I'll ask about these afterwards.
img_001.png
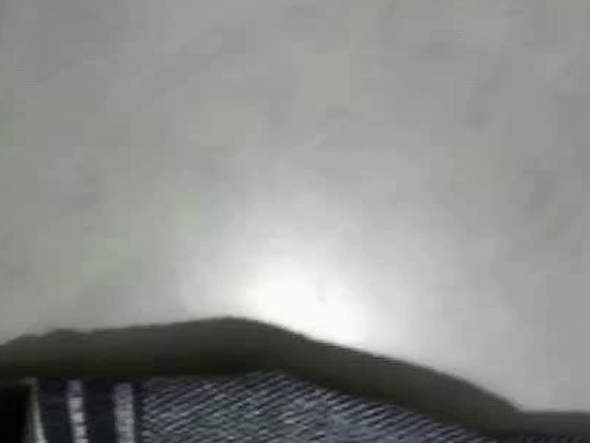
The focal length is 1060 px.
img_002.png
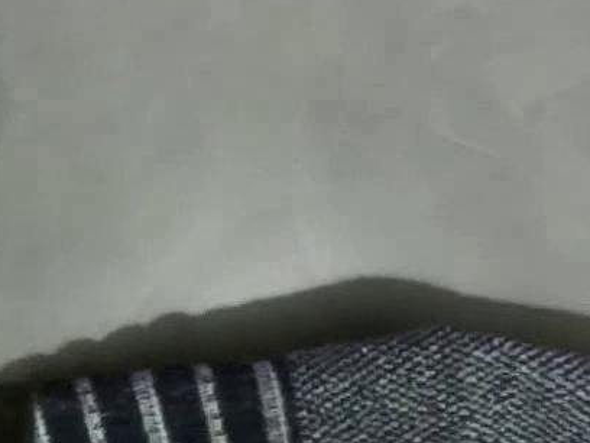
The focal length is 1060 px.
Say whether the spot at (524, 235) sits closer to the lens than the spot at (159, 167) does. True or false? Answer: false
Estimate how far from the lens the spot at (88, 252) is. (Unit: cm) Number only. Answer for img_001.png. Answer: 43.3
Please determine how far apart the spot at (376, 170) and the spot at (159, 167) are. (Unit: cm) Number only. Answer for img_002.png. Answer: 7.9
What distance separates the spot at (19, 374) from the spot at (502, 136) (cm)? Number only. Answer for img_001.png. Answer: 22.8
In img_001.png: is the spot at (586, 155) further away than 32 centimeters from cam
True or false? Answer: true
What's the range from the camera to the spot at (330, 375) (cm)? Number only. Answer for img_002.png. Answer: 34.5
